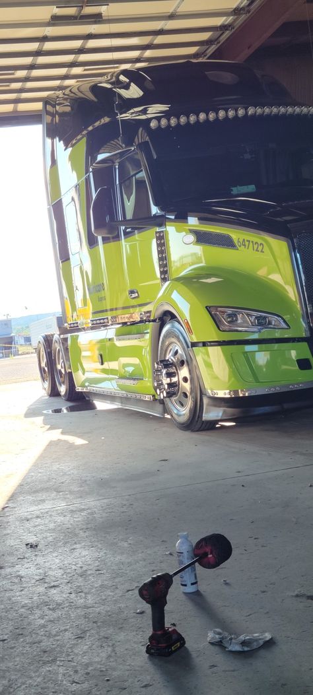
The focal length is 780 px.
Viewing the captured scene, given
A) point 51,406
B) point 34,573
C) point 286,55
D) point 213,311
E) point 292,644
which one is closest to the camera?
point 292,644

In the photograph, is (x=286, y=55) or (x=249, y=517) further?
(x=286, y=55)

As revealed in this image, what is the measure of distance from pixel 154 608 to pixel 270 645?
40 centimetres

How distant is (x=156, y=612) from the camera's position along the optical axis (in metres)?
2.62

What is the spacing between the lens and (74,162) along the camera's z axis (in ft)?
28.5

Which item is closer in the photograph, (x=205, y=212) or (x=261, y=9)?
(x=205, y=212)

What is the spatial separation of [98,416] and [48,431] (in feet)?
3.40

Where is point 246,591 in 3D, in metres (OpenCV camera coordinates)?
(0.36, 0.96, 3.06)

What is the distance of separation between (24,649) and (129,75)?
19.9ft

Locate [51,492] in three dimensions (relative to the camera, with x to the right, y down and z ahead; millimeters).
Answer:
(-705, 979, 5234)

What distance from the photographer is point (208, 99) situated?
724 centimetres

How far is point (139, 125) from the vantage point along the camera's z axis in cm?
713

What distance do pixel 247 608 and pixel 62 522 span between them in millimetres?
1756

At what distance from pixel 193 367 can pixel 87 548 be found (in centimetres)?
285

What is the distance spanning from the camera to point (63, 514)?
181 inches

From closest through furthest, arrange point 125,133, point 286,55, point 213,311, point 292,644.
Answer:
point 292,644 < point 213,311 < point 125,133 < point 286,55

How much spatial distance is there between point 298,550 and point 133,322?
4490mm

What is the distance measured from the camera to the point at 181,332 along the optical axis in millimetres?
6641

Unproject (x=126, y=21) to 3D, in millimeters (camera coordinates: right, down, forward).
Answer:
(-436, -4739, 11281)

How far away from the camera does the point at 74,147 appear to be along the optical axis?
865 cm

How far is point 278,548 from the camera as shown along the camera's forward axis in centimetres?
350

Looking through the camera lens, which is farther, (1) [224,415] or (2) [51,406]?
(2) [51,406]

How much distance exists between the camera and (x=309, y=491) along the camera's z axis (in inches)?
176
